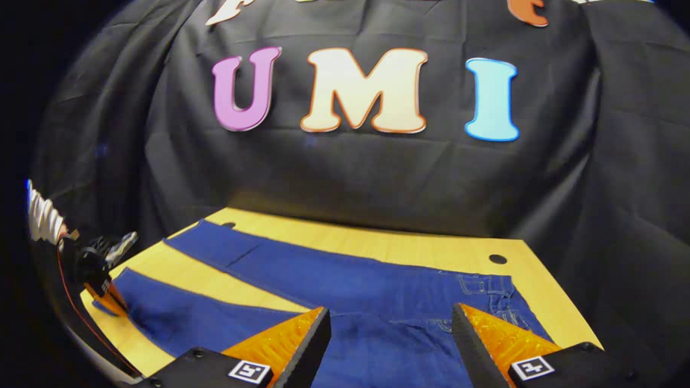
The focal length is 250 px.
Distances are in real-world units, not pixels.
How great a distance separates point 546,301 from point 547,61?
0.870 meters

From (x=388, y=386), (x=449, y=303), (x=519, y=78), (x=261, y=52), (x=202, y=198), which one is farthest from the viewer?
(x=202, y=198)

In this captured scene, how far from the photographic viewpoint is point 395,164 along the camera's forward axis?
2.343 feet

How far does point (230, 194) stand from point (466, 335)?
961 mm

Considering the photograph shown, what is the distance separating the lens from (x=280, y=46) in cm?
67.8

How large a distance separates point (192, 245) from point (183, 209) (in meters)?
0.480

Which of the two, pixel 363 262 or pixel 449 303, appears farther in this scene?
pixel 363 262

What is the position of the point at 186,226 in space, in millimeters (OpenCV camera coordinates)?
(-793, 162, 1009)

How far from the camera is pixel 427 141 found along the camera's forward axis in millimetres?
674

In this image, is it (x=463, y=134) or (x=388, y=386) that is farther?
(x=463, y=134)

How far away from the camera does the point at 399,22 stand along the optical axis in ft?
1.948

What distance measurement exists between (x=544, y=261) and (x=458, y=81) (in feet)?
2.844

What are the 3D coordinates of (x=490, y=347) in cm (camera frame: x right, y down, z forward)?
(6.1, 7.9, 7.4)

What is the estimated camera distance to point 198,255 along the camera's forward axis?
1.843ft

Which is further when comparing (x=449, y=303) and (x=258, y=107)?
(x=258, y=107)

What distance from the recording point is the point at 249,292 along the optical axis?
0.438 meters

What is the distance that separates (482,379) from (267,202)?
88.7cm

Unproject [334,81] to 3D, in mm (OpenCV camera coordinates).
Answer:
(-46, -391, 683)

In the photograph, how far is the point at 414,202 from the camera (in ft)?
2.428

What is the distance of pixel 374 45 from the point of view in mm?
637

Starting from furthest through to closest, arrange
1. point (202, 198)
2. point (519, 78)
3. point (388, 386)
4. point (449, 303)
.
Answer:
point (202, 198), point (519, 78), point (449, 303), point (388, 386)

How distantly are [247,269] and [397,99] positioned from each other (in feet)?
2.145

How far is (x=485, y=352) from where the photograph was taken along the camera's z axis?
0.232 ft
